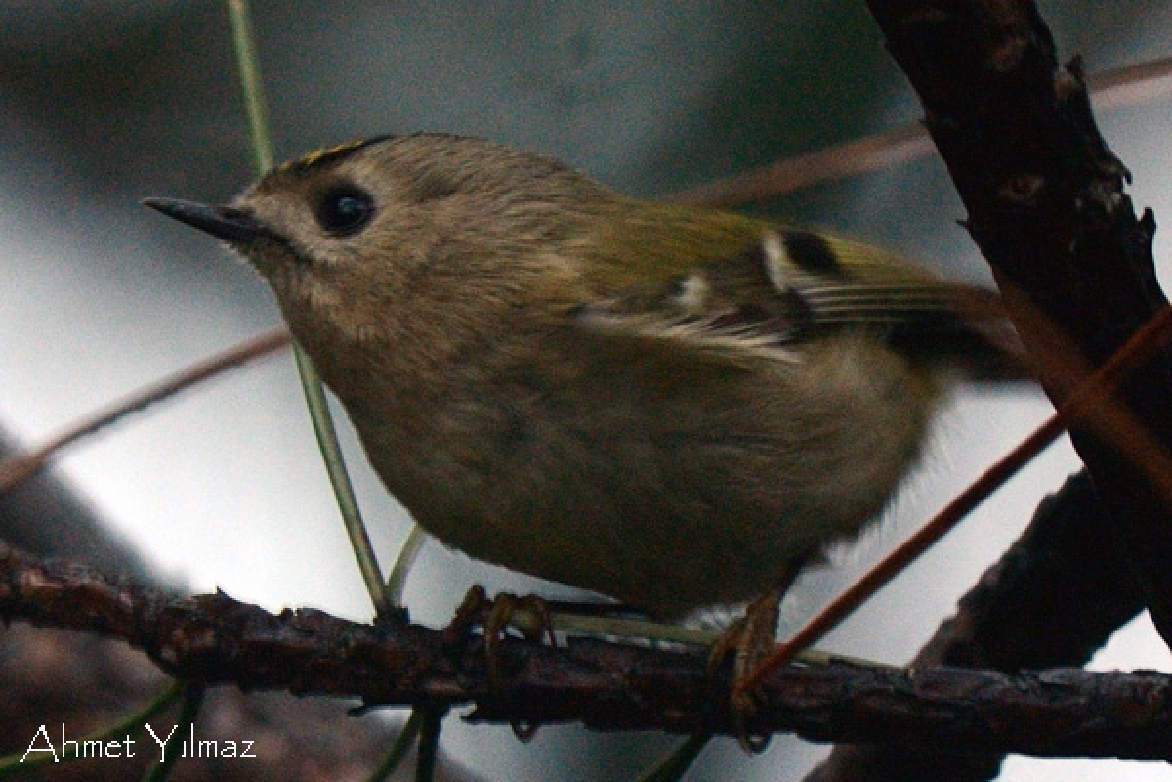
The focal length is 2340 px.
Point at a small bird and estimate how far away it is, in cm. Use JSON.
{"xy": [608, 362], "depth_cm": 19.1}
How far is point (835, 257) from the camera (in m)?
0.223
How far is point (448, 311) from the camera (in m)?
0.203
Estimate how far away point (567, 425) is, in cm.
18.7
